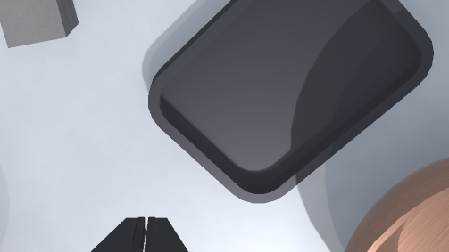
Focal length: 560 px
> gap between jaw tips and the bowl @ 432,250? Reply in plain English.
It's 231 millimetres.
> Before grasping the surface at 7,53, what lateral and vertical alignment move is needed? Reply in plain English.
Correction is 79 millimetres left and 5 millimetres up.
> left or right for the tray @ 290,69
Reply in plain English.
Going by the photo, right.
> how far till the fingertips are even with the tray @ 290,69
Reply in plain English.
The tray @ 290,69 is 145 millimetres ahead.
